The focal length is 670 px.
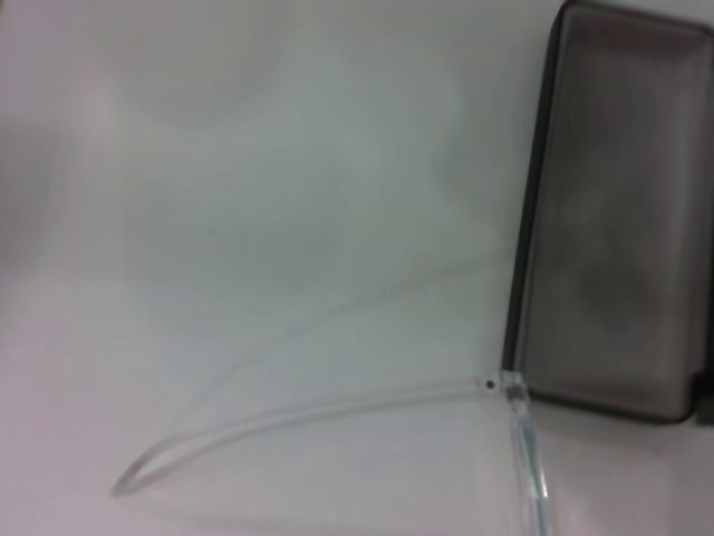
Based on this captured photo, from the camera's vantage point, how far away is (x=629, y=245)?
0.292 metres

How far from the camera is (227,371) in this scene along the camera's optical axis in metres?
0.283

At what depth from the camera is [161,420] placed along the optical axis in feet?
0.903

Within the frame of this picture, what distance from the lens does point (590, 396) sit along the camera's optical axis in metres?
0.277

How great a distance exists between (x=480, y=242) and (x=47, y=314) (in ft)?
0.613

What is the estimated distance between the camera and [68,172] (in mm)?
298

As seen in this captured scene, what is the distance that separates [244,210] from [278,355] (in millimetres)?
67

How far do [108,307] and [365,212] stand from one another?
11.7cm

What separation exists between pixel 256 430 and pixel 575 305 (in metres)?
0.142

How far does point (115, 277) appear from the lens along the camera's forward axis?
11.38 inches

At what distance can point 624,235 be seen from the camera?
0.293 metres

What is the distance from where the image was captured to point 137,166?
0.302m

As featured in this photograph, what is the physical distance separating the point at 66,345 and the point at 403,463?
0.479 ft

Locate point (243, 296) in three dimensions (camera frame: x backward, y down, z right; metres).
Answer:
(-0.291, 0.012, -0.052)

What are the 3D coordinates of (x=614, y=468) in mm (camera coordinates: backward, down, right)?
(-283, 82, 103)

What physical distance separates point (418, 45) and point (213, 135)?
107 mm

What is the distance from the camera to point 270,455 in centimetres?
27.5

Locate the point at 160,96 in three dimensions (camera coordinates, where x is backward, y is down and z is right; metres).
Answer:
(-0.310, -0.079, -0.093)
